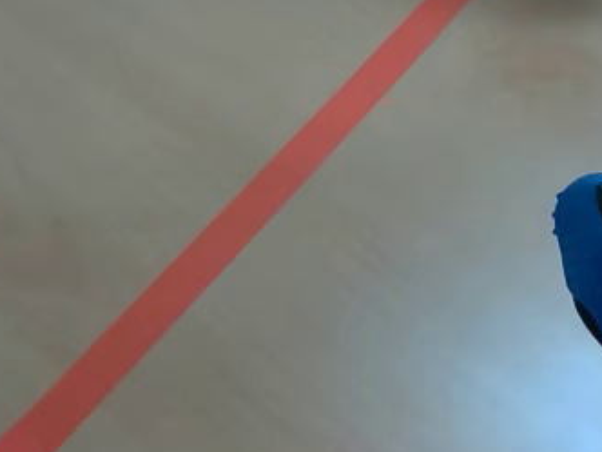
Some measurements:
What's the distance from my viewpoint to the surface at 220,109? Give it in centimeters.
Its depth is about 35.4 centimeters.
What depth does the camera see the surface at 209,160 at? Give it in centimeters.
Estimated at 34.2 centimeters.
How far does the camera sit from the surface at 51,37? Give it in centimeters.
I'd estimate 37.6 centimeters.
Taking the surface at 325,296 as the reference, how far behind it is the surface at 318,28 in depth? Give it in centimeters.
6.4 centimeters behind.
